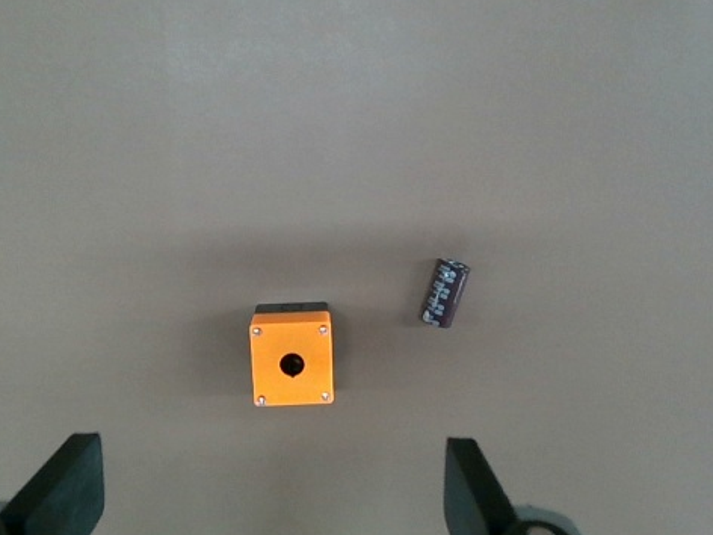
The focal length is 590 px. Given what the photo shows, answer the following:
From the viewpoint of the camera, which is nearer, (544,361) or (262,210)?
(262,210)

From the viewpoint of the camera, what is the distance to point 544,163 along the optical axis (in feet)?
1.840

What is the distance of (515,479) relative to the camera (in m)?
0.639

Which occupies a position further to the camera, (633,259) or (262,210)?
(633,259)

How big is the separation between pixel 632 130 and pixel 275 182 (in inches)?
13.36

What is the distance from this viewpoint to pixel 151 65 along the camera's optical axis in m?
0.510

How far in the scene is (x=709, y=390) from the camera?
63.1 centimetres

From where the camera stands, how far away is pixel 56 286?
551mm

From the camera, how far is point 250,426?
602mm

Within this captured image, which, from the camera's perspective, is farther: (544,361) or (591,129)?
(544,361)

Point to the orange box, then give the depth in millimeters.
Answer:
(293, 360), 543 millimeters

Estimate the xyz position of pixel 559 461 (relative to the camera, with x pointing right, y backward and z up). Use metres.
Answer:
(0.213, -0.638, -0.204)

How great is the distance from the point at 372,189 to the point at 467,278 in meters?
0.129

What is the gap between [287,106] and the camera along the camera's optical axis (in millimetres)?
529

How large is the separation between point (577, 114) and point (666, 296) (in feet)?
0.679

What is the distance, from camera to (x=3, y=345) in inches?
22.07

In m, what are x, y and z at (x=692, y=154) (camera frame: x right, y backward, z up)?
(0.319, -0.570, 0.108)

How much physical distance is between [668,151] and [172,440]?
1.855ft
